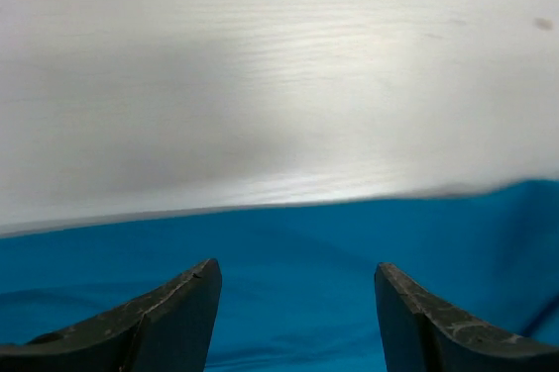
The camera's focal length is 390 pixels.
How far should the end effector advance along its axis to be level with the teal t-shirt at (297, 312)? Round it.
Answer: Something like 4 centimetres.
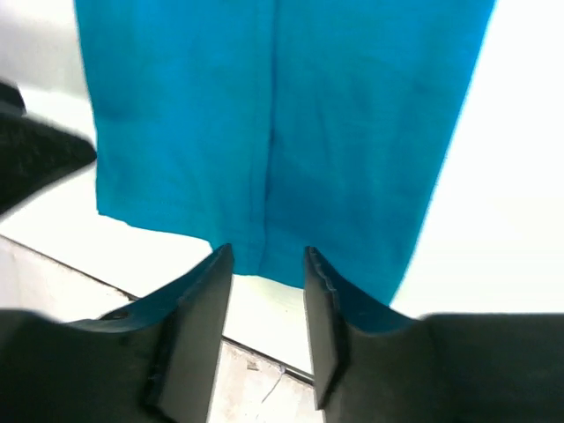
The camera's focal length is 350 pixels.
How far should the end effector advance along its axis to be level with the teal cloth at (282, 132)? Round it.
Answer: Something like 6 centimetres.
